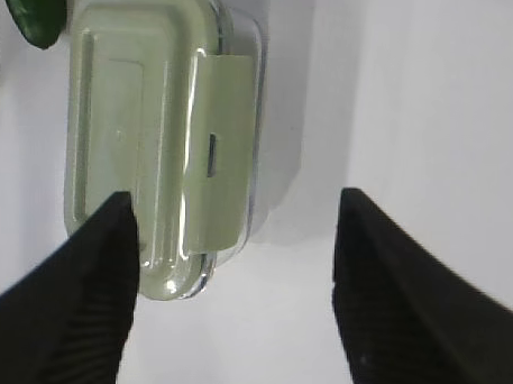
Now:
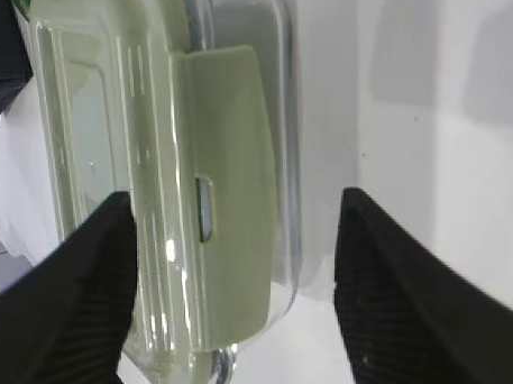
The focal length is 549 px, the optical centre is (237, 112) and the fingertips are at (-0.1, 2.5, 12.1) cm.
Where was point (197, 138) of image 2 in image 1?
[214, 109]
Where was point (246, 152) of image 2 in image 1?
[240, 123]
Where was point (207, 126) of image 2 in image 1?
[221, 102]
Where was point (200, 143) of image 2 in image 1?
[216, 112]
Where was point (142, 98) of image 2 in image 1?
[179, 82]
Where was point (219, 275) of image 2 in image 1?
[215, 200]
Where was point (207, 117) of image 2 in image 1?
[222, 97]
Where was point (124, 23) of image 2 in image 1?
[174, 33]
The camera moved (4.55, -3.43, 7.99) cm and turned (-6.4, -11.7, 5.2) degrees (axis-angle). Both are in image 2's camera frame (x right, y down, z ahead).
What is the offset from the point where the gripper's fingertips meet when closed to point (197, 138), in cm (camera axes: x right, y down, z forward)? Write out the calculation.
In image 1: (214, 109)
Lens distortion: small
Corrected for the turn = (214, 109) rotated by (6.4, 11.7, -5.2) degrees = (324, 44)
Shift in x = 324 - 197 = 127 px
Pixels from centre = 324 - 237 = 87 px
Depth = (focal length * move right - pixels from centre * move ahead) / shift = (549 * 4.55 - 87 * 7.99) / 127 = (2497.95 - 695.13) / 127 = 1802.82 / 127 = 14.2 cm
Right of the camera = (x - centre x) * depth / focal length = (197 - 237) * 14.2 / 549 = -1.0 cm
Down from the camera = (y - centre y) * depth / focal length = (138 - 112) * 14.2 / 549 = 0.7 cm
Offset = (right, down, depth) - fingertips = (-1.0, 0.7, 14.2) - (-0.1, 2.5, 12.1) = (-0.9, -1.8, 2.1) cm
Between the fingers? no
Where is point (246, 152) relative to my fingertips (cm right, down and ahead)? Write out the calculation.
In image 1: (240, 123)
Lens distortion: small
Corrected for the turn = (240, 123) rotated by (6.4, 11.7, -5.2) degrees = (352, 55)
Shift in x = 352 - 246 = 106 px
Pixels from centre = 352 - 237 = 115 px
Depth = (focal length * move right - pixels from centre * move ahead) / shift = (549 * 4.55 - 115 * 7.99) / 106 = (2497.95 - 918.85) / 106 = 1579.1 / 106 = 14.9 cm
Right of the camera = (x - centre x) * depth / focal length = (246 - 237) * 14.9 / 549 = 0.2 cm
Down from the camera = (y - centre y) * depth / focal length = (152 - 112) * 14.9 / 549 = 1.1 cm
Offset = (right, down, depth) - fingertips = (0.2, 1.1, 14.9) - (-0.1, 2.5, 12.1) = (0.3, -1.4, 2.8) cm
Between the fingers? no
